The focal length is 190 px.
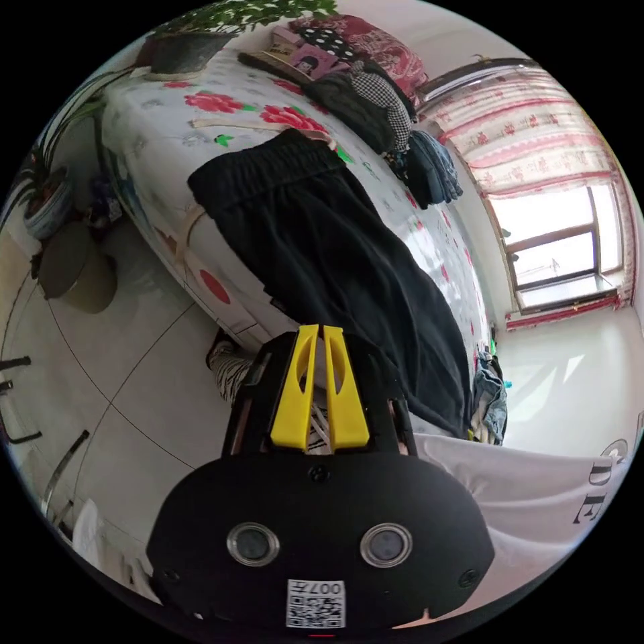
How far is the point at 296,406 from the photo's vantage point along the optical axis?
0.235 ft

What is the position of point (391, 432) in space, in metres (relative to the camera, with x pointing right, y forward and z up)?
(0.025, 0.062, -0.040)

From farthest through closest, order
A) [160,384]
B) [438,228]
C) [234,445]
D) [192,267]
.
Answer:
[438,228]
[160,384]
[192,267]
[234,445]

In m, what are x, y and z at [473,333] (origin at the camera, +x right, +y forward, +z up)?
(0.875, 0.900, -0.042)

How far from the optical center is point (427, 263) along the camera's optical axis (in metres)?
0.528

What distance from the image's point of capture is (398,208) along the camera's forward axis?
47.5 cm

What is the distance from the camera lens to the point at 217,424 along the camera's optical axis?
2.480ft

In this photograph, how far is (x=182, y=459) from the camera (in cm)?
59.6

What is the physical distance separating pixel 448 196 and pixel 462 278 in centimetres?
53.1

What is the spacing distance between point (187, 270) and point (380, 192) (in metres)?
0.540

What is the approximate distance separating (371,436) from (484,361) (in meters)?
1.307

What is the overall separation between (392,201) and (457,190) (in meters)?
0.413

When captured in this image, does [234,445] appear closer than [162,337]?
Yes

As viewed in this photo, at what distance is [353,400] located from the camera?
0.074 metres

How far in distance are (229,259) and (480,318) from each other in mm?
1744

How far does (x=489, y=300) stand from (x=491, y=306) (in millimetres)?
96

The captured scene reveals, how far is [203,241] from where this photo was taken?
198mm

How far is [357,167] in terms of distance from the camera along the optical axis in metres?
0.383

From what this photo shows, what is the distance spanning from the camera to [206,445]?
2.287ft

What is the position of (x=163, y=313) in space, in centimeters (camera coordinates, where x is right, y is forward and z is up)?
(-74.6, 68.7, 6.0)

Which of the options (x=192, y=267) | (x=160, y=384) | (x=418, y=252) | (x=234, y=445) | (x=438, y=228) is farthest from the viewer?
(x=438, y=228)

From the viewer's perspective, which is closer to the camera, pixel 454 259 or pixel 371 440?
pixel 371 440
